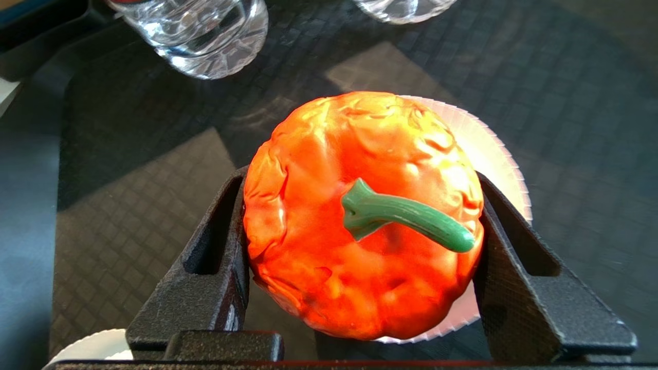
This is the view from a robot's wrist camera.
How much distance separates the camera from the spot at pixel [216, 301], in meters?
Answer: 0.067 m.
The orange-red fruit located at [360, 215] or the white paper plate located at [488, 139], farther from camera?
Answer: The white paper plate.
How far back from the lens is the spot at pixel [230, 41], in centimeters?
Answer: 18.4 cm.
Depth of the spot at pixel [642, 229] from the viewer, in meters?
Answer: 0.133 m.
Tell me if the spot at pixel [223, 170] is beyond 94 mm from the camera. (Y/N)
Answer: Y.
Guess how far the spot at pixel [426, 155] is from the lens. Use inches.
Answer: 3.1 in.
